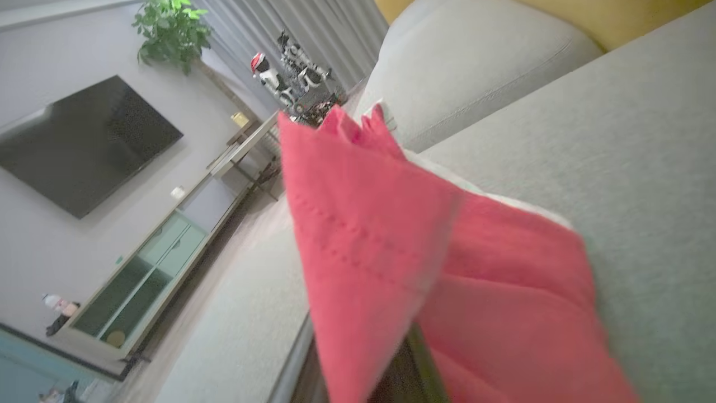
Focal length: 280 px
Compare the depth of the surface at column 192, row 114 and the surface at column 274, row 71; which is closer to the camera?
surface at column 192, row 114

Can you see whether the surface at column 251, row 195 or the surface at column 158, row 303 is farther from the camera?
surface at column 251, row 195

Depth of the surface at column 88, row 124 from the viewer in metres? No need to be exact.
2.1

